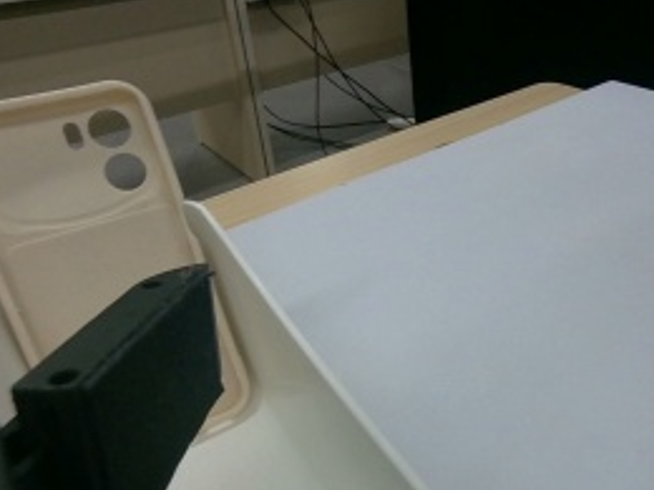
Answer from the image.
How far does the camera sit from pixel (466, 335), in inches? 12.8
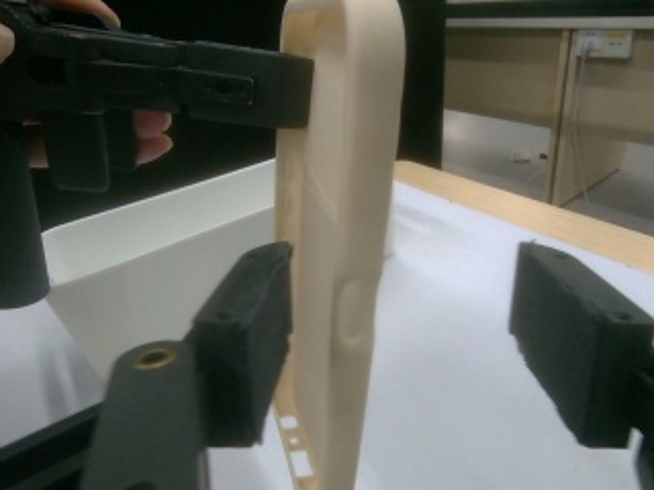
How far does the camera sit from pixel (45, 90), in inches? 5.1
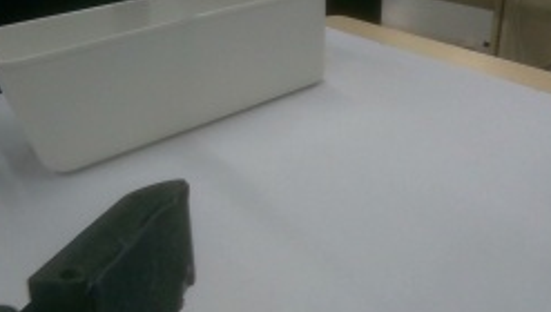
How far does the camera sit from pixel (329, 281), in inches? 10.6
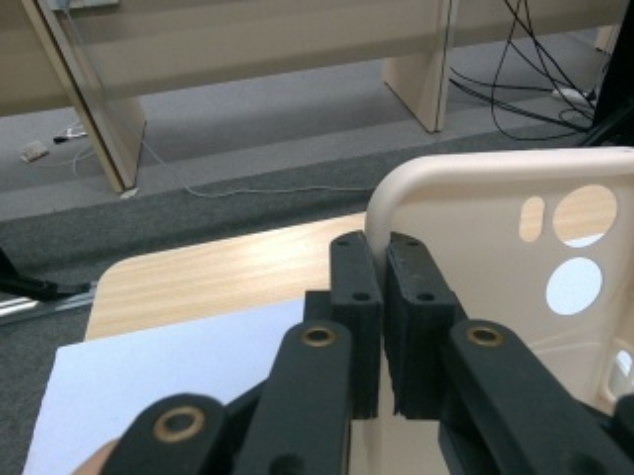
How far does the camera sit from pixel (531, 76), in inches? 76.1
